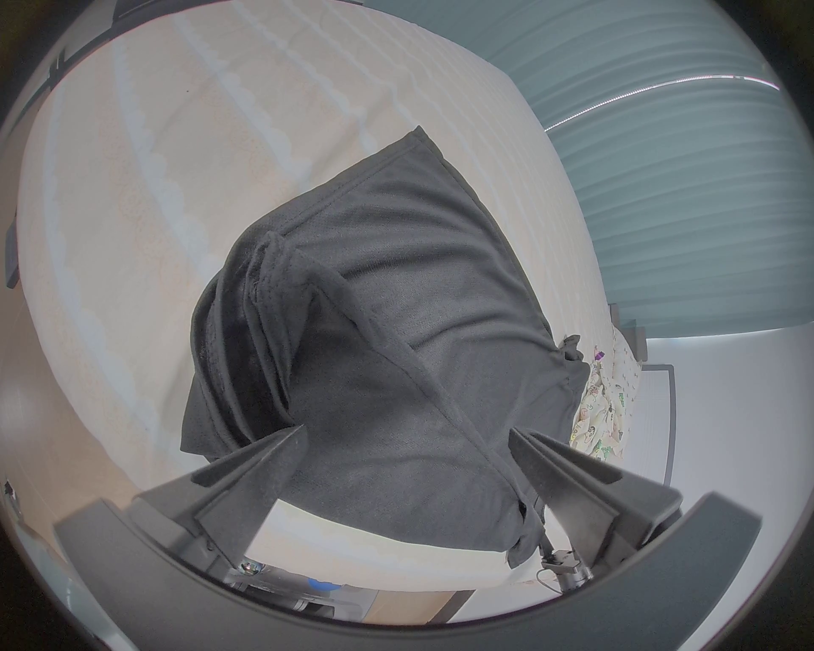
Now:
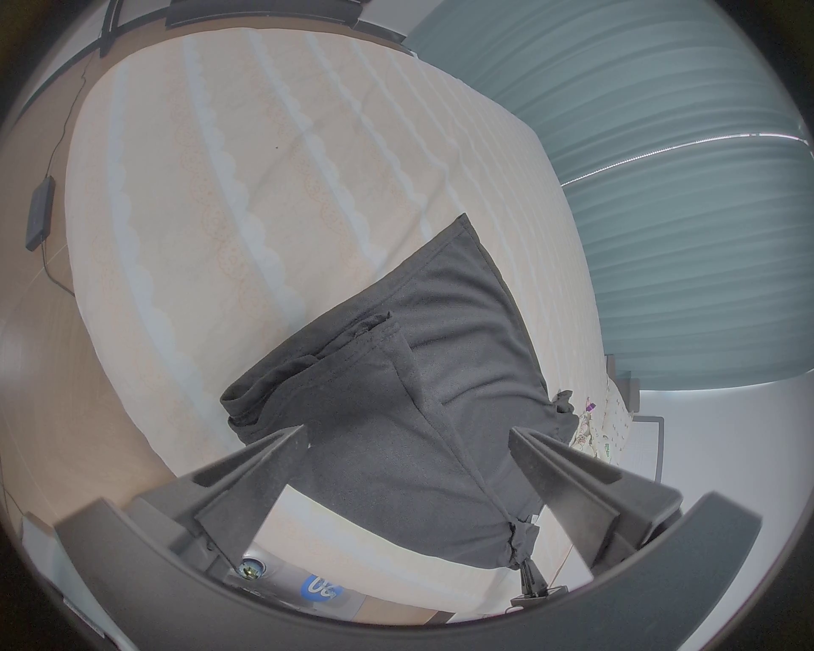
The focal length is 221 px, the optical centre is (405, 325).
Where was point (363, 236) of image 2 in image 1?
[282, 151]
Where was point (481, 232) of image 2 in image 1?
[445, 149]
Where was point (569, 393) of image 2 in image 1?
[576, 338]
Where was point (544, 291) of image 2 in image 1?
[535, 224]
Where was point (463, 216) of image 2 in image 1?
[418, 129]
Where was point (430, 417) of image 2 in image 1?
[395, 365]
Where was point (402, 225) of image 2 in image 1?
[335, 137]
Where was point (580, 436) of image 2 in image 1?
[592, 387]
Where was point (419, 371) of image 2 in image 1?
[375, 305]
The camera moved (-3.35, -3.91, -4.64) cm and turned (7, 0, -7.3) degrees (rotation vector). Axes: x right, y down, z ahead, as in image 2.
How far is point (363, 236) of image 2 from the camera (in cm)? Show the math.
Same point in image 1: (282, 151)
Lens distortion: too large to triangulate
Estimated depth: about 17.1 cm
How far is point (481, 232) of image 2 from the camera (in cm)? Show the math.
Same point in image 1: (445, 149)
Lens distortion: too large to triangulate
Estimated depth: about 28.2 cm
